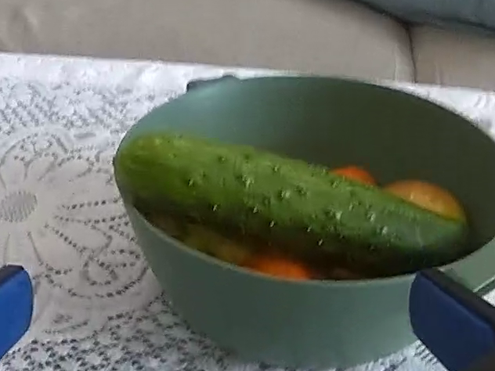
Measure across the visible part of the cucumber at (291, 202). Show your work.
Real size ≈ 3.9 cm
Edges: (277, 251), (303, 161)
Size in the image = √((303 − 277)² + (251 − 161)²) = 94 px
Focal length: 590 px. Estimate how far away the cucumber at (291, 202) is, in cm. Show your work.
Depth = focal length × real size / size in the image = 590 × 3.9 / 94 = 24.5 cm
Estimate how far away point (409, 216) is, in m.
0.235
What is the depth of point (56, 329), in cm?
28.2
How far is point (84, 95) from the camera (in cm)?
55.0
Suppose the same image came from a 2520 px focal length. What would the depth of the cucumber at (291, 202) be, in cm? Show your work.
Depth = focal length × real size / size in the image = 2520 × 3.9 / 94 = 104.6 cm
